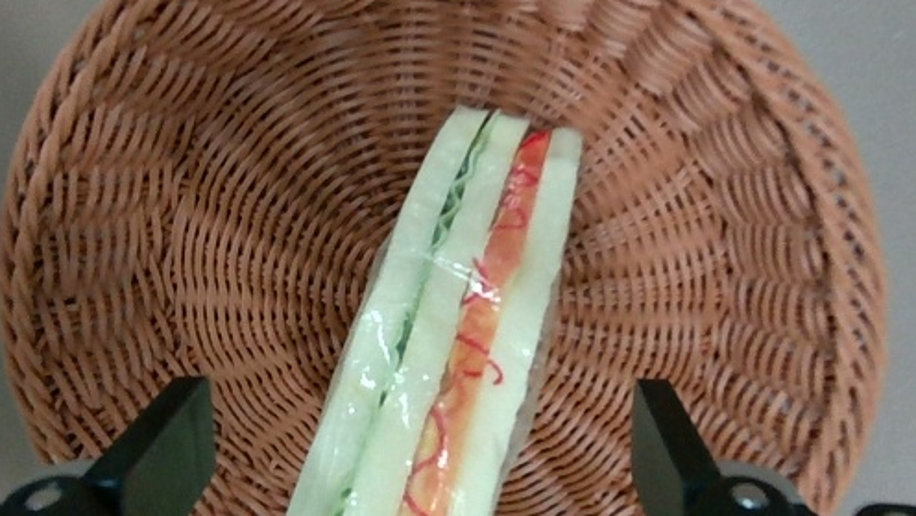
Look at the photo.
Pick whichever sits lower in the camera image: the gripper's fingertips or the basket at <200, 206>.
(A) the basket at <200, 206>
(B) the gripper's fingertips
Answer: B
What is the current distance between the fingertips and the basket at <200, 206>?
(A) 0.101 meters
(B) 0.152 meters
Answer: B
